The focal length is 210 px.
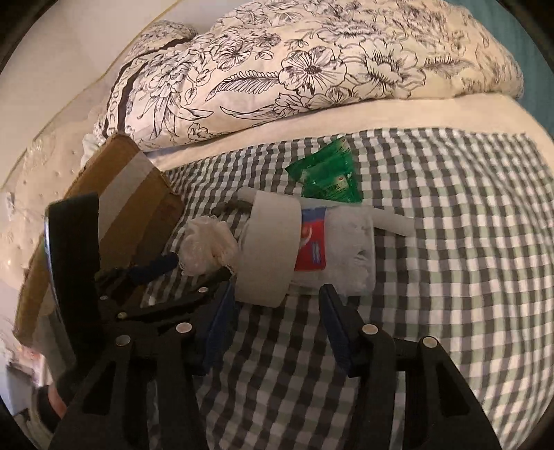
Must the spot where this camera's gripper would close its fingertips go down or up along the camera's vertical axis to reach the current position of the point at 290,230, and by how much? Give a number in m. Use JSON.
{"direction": "up", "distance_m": 0.038}

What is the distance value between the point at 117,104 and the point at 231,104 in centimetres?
34.8

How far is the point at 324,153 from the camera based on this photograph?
190 millimetres

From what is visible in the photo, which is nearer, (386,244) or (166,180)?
(386,244)

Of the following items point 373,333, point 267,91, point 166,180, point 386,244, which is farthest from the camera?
point 267,91

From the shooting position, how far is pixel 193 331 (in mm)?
71

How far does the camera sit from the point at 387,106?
0.253 meters

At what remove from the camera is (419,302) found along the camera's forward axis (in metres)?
0.121

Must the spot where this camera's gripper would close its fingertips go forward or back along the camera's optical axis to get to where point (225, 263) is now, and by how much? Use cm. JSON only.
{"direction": "forward", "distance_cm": 3.7}

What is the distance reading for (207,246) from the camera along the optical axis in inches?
6.60

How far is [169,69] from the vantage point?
31.5 centimetres

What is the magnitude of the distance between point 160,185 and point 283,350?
0.240 metres

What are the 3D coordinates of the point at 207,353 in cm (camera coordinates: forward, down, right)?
(6.5, 4.3, -2.5)

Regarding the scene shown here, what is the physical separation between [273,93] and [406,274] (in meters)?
0.303

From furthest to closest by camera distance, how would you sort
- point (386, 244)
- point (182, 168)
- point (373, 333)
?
1. point (182, 168)
2. point (386, 244)
3. point (373, 333)

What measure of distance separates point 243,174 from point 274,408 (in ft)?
0.873

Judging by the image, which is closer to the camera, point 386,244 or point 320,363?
point 320,363

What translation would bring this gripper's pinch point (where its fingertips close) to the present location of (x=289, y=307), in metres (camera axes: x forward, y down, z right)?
(0.031, 0.022, 0.009)

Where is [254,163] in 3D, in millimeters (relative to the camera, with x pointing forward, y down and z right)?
(280, -95, -30)

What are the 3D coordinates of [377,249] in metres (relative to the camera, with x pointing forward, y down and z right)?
(0.156, 0.013, 0.080)

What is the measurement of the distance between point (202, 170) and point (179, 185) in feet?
0.156

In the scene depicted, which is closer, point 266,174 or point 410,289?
point 410,289

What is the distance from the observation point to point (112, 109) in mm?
361

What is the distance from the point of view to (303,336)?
0.143 metres

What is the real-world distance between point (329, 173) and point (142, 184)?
0.700 ft

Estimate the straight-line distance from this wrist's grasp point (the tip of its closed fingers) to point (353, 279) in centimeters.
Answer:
5.0

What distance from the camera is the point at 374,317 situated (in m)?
0.131
